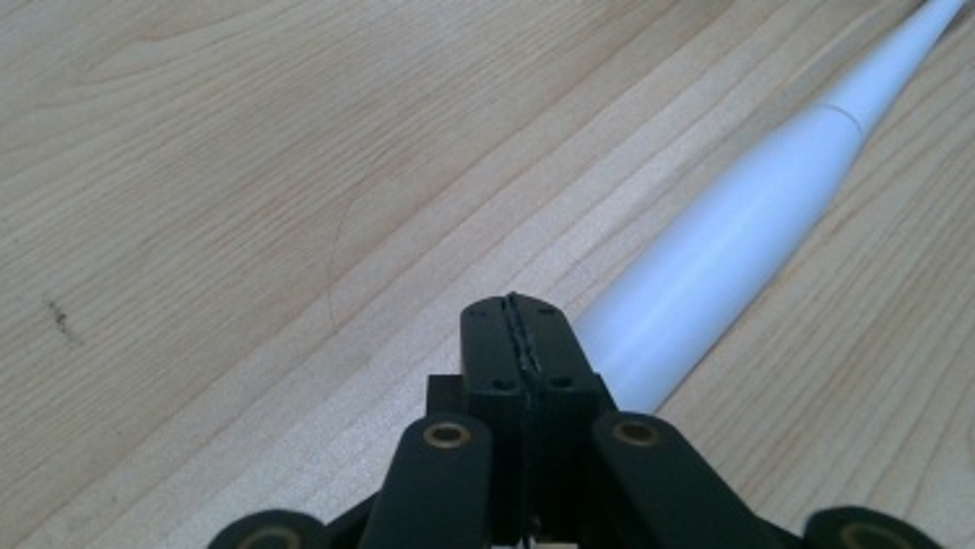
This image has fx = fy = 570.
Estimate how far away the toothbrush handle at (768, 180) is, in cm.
14.2
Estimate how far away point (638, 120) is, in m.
0.154
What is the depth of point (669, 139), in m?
0.152
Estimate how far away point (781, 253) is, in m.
0.138
